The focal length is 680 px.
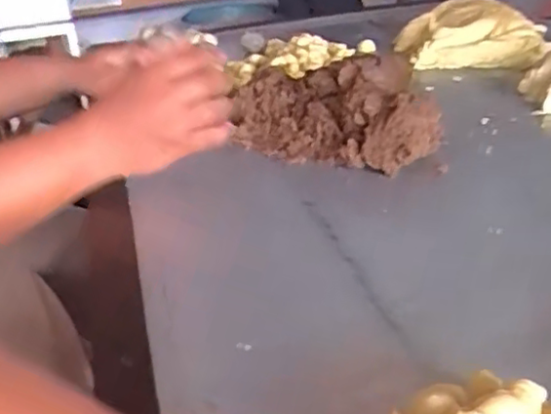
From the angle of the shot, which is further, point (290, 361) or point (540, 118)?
point (540, 118)

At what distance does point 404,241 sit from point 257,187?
19.8 cm

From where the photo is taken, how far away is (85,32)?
105.64 inches

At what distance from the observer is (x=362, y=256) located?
1.667 feet

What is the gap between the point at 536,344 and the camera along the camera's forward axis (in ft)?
1.312

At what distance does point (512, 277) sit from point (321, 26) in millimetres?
802

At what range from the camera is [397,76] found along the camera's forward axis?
2.274ft

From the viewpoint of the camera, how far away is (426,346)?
1.375 ft

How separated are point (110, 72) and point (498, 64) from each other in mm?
512

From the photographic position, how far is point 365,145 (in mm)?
635

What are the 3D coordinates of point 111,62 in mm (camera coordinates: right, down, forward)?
(-208, -183, 866)

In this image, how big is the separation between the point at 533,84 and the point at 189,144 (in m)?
0.427

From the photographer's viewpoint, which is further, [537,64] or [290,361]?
[537,64]

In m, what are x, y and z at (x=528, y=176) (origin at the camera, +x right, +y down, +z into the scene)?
(0.230, -0.028, 0.608)

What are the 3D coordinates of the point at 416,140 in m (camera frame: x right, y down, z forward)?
(0.132, -0.062, 0.626)

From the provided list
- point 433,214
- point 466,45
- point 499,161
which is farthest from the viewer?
point 466,45

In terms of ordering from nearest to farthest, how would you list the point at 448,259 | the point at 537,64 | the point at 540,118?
the point at 448,259 → the point at 540,118 → the point at 537,64

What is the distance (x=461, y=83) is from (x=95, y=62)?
1.584ft

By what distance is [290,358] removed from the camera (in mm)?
418

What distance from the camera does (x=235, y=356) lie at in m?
0.424

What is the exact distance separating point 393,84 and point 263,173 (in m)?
0.162

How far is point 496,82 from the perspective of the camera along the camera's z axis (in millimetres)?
863

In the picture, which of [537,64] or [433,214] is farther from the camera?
[537,64]
